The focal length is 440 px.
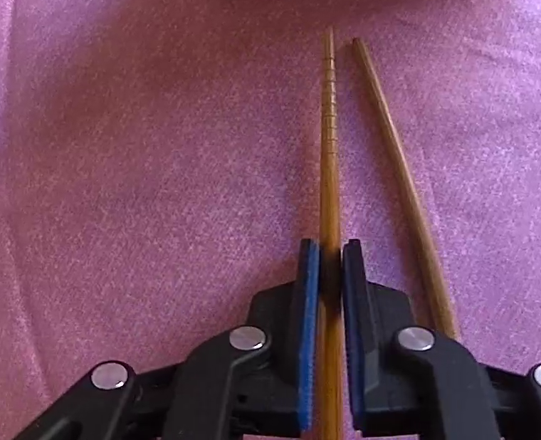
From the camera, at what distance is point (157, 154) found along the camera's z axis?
14.1 cm

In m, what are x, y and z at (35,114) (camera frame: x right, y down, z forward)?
(-0.092, -0.036, 0.148)

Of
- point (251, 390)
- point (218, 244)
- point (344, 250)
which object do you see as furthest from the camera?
point (218, 244)

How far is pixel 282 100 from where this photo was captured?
5.42 inches

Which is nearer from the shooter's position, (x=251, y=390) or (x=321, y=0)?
(x=251, y=390)

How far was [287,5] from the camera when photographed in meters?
0.139

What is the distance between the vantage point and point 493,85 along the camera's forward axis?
5.11 inches

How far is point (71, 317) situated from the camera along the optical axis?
0.468ft

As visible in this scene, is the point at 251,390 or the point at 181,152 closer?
the point at 251,390

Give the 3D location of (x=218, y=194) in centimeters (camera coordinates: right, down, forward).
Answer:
(-1.7, -0.8, 13.9)

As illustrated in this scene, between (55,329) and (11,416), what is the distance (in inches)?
2.03

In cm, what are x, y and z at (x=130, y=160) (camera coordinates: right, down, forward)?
(-4.8, -1.9, 14.3)

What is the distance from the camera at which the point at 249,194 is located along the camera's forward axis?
0.137m

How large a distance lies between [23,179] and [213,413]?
12.4 cm

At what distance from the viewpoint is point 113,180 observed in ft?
0.469

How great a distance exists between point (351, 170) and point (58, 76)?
11.5 cm

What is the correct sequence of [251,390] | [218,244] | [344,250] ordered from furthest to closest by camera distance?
1. [218,244]
2. [344,250]
3. [251,390]

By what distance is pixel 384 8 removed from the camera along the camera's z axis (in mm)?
135

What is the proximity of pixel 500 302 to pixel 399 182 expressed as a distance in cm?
5.2

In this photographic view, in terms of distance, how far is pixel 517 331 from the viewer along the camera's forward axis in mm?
125

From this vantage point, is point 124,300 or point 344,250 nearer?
point 344,250

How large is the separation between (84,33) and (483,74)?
0.489 ft

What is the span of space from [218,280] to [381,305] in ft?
0.191
